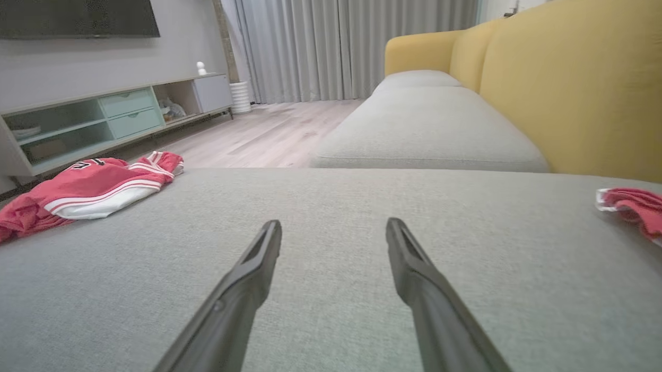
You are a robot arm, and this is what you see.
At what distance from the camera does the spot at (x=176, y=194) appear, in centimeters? Approximately 41.3 cm.
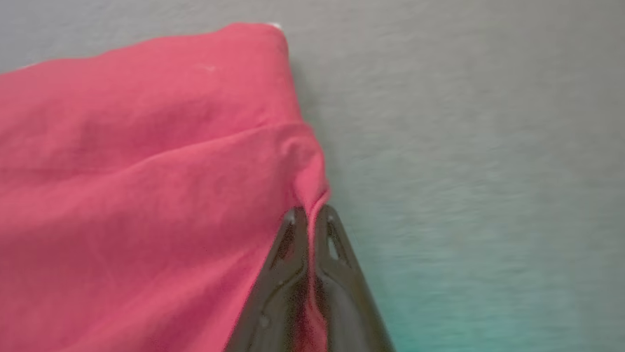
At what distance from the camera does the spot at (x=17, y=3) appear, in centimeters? Approximately 24.1 cm.
